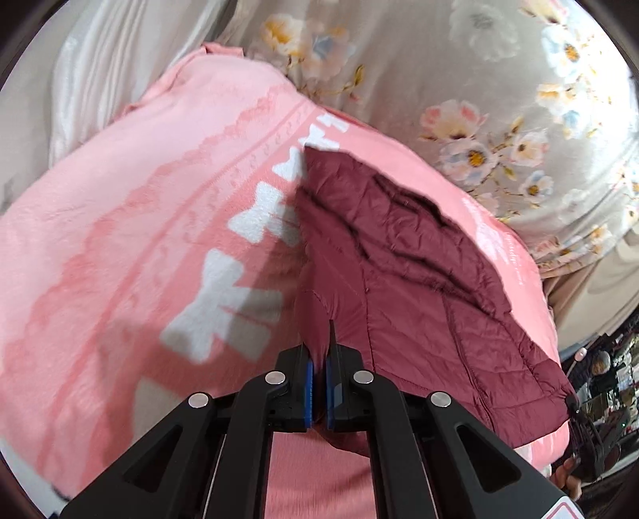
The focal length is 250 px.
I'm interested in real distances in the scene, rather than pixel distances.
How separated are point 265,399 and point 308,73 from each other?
795 mm

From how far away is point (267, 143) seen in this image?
0.41 m

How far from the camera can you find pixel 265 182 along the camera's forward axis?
0.34m

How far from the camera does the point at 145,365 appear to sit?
149 mm

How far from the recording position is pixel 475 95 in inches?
18.47

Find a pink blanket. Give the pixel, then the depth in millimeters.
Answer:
[120, 248], 188 millimeters

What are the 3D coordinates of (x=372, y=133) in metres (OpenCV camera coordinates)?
(0.161, -0.417, 0.673)

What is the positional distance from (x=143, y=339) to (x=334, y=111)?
758mm

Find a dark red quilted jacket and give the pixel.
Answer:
(419, 288)

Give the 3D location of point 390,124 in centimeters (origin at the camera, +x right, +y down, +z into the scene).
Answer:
(21.9, -44.8, 65.5)

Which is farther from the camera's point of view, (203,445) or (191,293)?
(191,293)

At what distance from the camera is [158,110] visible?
321mm

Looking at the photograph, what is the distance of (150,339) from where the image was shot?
0.534 ft

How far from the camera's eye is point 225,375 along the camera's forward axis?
0.583ft

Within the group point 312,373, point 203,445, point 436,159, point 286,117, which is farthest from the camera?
point 436,159

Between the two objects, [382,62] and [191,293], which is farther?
[382,62]

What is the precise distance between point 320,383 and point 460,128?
2.665 ft

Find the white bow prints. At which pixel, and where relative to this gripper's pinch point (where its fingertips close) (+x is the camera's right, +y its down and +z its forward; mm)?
[236,304], offset (-78, -1, 89)

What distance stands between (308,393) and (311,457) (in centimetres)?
15.1

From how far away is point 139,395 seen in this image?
0.13 metres
